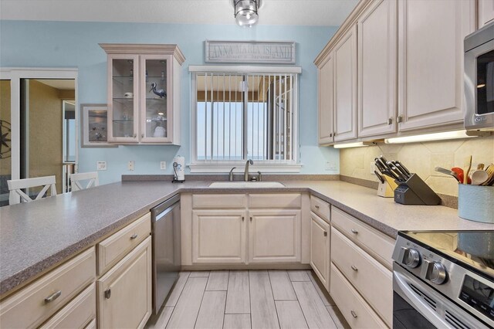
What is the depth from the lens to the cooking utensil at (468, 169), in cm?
121.5
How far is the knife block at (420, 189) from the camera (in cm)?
146.3
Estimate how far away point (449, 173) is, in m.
1.202
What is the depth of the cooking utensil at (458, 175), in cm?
117.8
